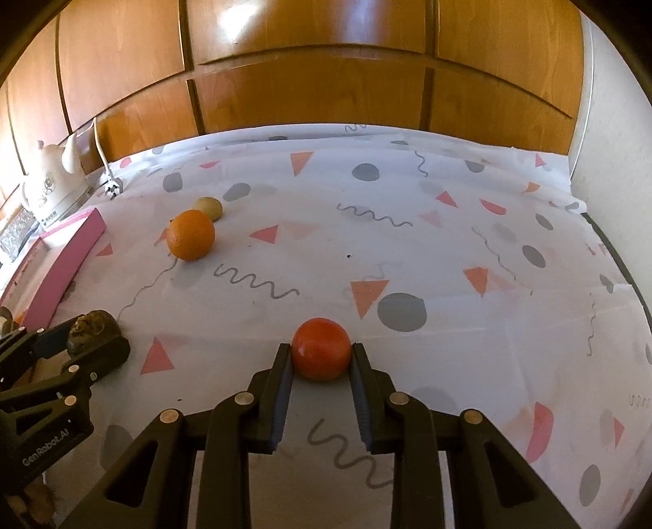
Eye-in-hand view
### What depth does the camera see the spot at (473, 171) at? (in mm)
231

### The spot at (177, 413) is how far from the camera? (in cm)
7

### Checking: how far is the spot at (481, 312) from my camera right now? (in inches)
5

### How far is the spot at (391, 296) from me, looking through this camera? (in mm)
149

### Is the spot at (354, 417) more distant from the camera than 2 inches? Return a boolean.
True

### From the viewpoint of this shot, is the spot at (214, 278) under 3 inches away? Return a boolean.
False

